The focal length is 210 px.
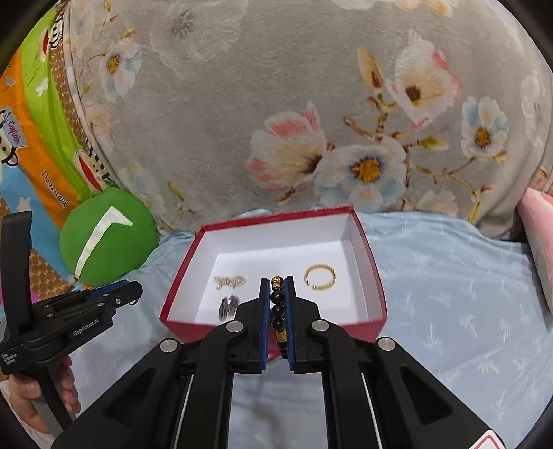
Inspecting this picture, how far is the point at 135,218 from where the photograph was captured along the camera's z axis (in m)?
0.57

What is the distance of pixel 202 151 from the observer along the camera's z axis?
43.6 cm

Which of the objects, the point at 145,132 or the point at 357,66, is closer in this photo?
the point at 357,66

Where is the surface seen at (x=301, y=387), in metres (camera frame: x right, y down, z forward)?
(0.034, 0.219, 0.243)

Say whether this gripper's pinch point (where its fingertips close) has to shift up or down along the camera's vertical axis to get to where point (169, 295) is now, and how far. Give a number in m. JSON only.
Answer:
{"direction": "down", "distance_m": 0.069}

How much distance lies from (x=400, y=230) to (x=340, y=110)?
283 millimetres

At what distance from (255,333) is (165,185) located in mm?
554

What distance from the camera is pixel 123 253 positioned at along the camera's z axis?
0.53 metres

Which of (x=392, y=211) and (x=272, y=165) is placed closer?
(x=272, y=165)

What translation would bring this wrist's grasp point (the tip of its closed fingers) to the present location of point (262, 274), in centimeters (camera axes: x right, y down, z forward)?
(-3.2, 5.1, 30.3)

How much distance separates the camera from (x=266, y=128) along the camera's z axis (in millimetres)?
380

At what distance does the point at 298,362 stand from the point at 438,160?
0.49 meters

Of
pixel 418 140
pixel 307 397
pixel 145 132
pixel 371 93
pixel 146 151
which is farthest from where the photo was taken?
pixel 146 151

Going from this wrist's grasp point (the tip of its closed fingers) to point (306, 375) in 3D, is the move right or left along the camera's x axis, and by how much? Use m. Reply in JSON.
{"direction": "right", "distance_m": 0.041}

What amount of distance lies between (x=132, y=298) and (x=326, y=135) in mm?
408

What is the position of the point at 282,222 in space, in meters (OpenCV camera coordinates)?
(0.010, -0.019, 0.440)

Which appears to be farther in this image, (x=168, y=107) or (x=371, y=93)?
(x=168, y=107)

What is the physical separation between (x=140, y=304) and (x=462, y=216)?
847 millimetres

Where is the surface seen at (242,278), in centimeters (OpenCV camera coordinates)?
(-7.3, 9.6, 43.0)

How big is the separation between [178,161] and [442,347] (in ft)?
2.15

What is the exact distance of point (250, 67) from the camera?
0.963ft

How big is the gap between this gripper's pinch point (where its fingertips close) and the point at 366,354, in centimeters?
7.2

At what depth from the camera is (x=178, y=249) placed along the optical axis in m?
0.54

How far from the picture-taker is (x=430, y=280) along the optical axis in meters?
0.34

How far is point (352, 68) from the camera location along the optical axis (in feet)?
0.90

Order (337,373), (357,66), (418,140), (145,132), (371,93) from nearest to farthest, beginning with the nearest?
1. (337,373)
2. (357,66)
3. (371,93)
4. (418,140)
5. (145,132)

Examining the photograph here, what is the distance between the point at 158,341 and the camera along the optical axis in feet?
1.08
